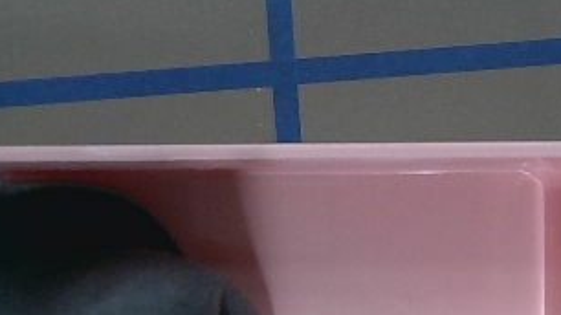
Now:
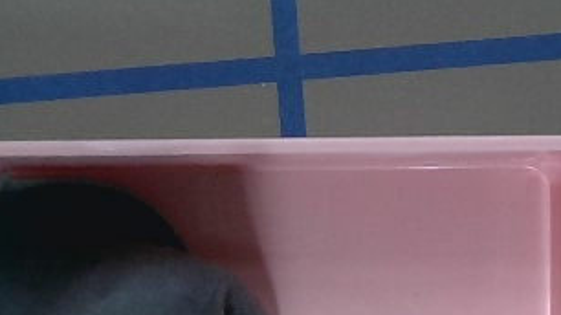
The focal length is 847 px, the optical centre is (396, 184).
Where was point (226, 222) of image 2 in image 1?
[221, 226]
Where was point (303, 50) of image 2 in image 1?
[298, 54]
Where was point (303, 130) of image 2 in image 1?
[298, 135]
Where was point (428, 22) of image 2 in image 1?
[423, 27]
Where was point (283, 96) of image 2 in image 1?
[278, 100]
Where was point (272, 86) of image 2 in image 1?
[267, 91]
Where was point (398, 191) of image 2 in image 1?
[393, 195]
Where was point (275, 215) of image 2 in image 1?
[271, 219]
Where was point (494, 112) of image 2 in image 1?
[488, 117]
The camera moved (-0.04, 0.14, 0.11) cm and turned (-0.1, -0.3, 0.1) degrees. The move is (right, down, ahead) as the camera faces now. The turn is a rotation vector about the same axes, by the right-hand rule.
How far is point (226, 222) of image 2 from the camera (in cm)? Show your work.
Same point in image 1: (221, 226)
Lens distortion: small
Corrected for the turn = (221, 226) rotated by (0.1, 0.3, -0.1) degrees = (226, 225)
Shift in y = 225 - 222 = 3 px, too small to triangulate
Depth by eye ~ 33.1 cm
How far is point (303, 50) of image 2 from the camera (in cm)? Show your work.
Same point in image 1: (298, 54)
Lens distortion: small
Corrected for the turn = (298, 54) rotated by (0.1, 0.3, -0.1) degrees = (302, 53)
Shift in y = 53 - 50 = 3 px, too small to triangulate
Depth by eye ~ 33.0 cm
